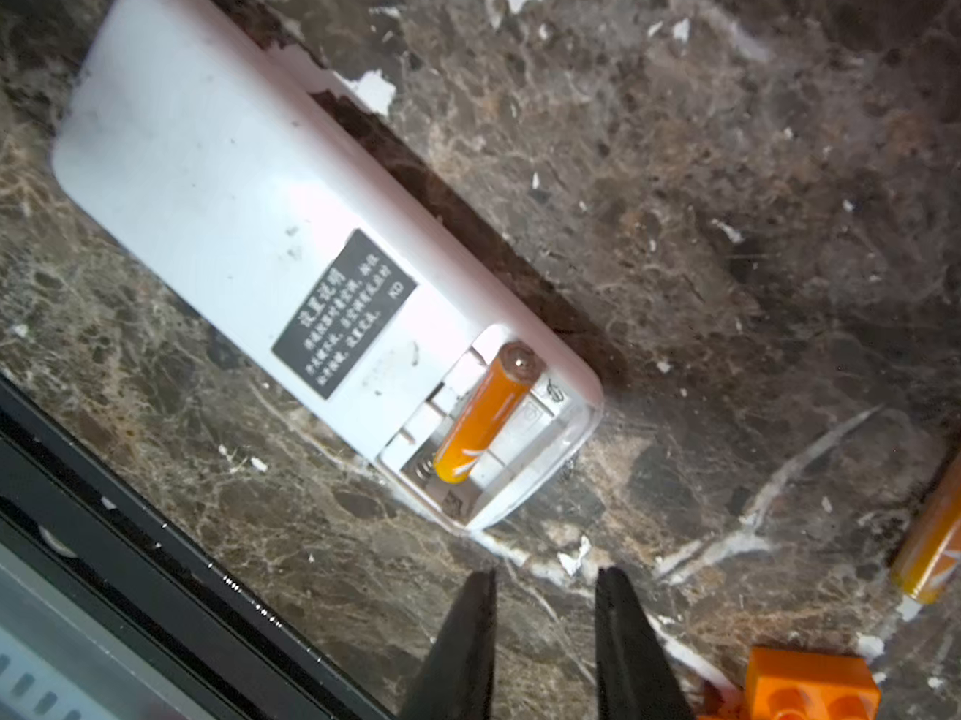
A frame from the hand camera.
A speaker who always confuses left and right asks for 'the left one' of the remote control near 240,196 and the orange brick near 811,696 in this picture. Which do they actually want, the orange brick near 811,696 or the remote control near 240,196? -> the orange brick
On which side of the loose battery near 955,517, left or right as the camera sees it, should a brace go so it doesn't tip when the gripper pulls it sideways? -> left
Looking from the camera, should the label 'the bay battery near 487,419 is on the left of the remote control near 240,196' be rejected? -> yes
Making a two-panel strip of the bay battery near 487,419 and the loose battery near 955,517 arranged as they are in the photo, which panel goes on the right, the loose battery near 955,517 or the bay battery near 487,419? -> the loose battery
